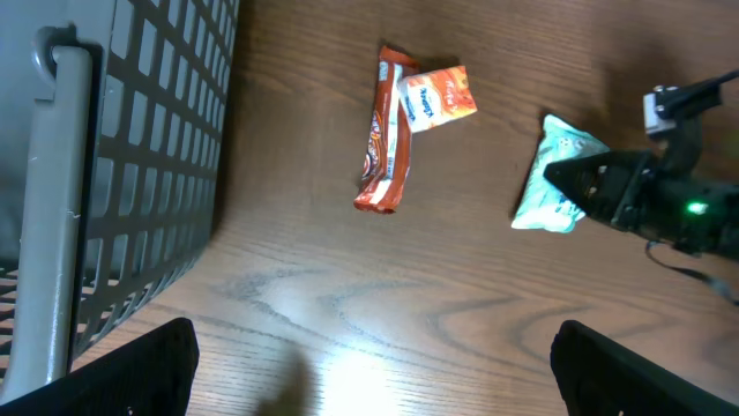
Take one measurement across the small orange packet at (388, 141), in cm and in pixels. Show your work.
Actual size ≈ 16.7 cm
Edges: (377, 211), (404, 54)
Size in the image = sqrt((404 - 377)^2 + (211 - 54)^2) = 159 px
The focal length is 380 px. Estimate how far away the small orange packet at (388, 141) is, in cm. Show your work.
Depth = focal length * actual size / size in the image = 380 * 16.7 / 159 = 39.9 cm
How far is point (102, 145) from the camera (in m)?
0.15
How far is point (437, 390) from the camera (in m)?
0.41
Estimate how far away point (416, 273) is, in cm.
41.2
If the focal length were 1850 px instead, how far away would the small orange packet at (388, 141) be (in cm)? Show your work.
Depth = focal length * actual size / size in the image = 1850 * 16.7 / 159 = 194.3 cm
